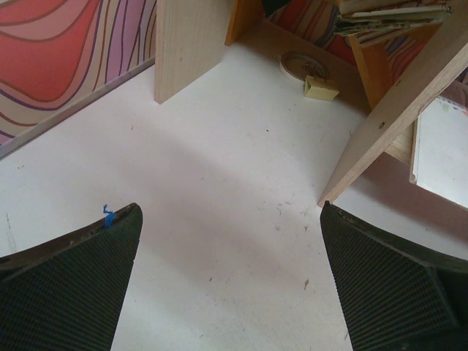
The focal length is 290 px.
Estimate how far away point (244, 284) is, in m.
0.273
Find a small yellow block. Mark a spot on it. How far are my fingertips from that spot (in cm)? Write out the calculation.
Where the fingertips would meet: pixel (230, 209), depth ≈ 14.9 cm
Small yellow block: pixel (322, 89), depth ≈ 46.2 cm
Forward = object depth - fingertip depth = 46.2 - 14.9 = 31.3 cm
Right of the fingertips ≈ 14.5 cm
Down from the fingertips ≈ -15.6 cm
Straight-line distance = √(forward² + right² + down²) = √(31.3² + 14.5² + (-15.6)²) = 37.9 cm
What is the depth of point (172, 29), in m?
0.312
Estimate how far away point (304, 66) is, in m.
0.517
